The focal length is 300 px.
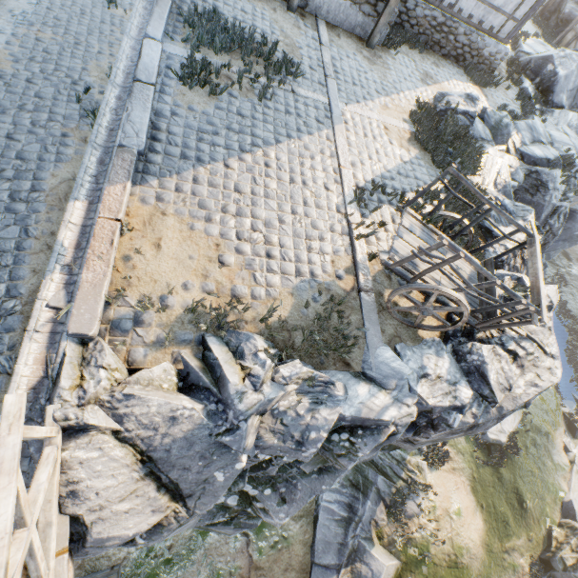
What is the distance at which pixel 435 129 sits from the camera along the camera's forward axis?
27.1ft

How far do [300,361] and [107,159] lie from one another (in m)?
4.23

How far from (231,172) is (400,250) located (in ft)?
10.5

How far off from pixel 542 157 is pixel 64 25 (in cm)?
1437

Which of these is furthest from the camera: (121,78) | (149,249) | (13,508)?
(121,78)

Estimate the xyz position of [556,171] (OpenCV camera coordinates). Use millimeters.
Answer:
(8398, -3683, 9578)

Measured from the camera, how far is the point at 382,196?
6596 millimetres

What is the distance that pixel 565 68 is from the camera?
1191 centimetres

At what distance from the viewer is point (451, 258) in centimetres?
385

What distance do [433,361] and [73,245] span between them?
221 inches

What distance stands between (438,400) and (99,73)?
32.5 feet

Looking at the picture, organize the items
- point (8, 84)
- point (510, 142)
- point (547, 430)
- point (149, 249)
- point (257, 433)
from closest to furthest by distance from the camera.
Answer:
point (257, 433) → point (149, 249) → point (8, 84) → point (510, 142) → point (547, 430)

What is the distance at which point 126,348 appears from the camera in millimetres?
3721

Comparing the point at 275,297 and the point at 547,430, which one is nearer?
the point at 275,297

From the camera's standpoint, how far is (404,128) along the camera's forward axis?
807 centimetres

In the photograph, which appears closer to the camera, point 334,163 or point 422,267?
point 422,267

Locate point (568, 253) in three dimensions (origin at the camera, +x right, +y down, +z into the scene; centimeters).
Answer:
(2403, -304, 2633)

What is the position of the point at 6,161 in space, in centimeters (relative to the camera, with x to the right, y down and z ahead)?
(-463, -209, 491)

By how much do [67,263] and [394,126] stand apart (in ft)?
26.2

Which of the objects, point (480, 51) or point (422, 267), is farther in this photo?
point (480, 51)

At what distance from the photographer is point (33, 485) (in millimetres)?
2509

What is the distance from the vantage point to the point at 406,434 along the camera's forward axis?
16.3 ft

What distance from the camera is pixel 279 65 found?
6940 mm
